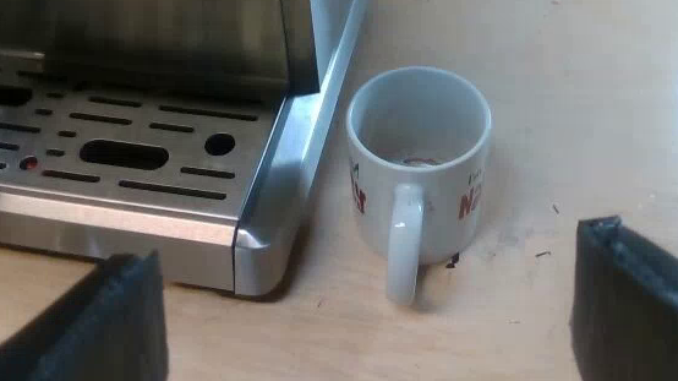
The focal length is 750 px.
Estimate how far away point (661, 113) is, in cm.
54.2
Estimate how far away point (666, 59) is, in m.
0.58
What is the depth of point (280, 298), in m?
0.45
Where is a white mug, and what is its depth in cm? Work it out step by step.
Pixel: (419, 121)
Edges: (414, 68), (431, 262)
Size in pixels = √((431 - 414)² + (262 - 68)²) = 195 px
Physical size ≈ 11.9 cm
Depth = focal length × physical size / size in pixels = 750 × 11.9 / 195 = 45.8 cm
